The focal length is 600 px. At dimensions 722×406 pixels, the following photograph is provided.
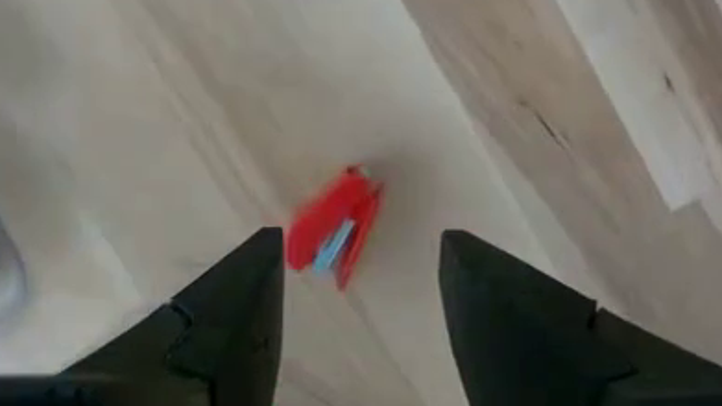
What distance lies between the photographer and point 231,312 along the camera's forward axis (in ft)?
0.237

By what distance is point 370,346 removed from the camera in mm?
225

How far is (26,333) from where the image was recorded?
223mm

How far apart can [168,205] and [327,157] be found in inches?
2.38

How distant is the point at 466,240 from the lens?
10.2 centimetres

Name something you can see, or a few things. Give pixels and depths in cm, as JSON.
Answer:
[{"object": "small red staple remover", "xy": [331, 222], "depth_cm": 19.7}]

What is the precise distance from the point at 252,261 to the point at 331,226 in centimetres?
10.7

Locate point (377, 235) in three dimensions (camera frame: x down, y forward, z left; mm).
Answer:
(11, 217, -5)

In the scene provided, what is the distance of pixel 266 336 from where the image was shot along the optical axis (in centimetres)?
7.9

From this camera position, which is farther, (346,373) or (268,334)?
(346,373)

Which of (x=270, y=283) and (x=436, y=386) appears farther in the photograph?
(x=436, y=386)

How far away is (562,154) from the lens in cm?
21.1

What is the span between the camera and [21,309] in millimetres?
221

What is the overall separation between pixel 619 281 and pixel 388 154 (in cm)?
9.4

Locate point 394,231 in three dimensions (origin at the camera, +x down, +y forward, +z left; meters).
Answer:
(0.010, 0.216, -0.011)

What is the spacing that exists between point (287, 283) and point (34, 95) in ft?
0.375

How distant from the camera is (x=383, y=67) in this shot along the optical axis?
20.5 centimetres
